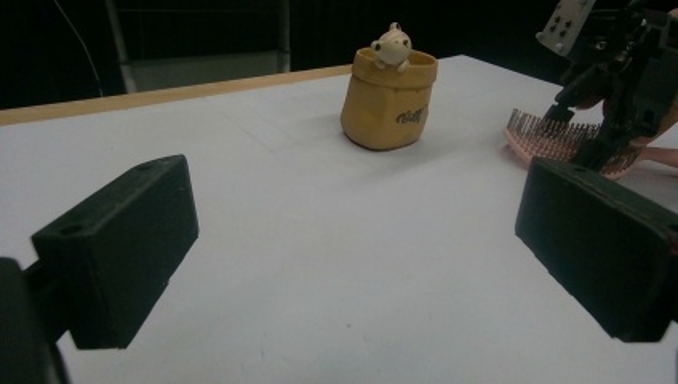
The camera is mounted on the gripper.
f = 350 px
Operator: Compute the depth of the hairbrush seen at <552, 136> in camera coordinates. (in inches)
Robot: 12.7 inches
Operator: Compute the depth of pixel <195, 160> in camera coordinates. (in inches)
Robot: 11.2 inches
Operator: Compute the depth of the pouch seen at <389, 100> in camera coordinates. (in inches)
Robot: 11.7 inches
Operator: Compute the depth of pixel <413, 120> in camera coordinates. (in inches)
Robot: 12.6 inches
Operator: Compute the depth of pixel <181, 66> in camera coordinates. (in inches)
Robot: 62.7 inches
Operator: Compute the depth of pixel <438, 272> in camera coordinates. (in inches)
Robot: 8.0 inches
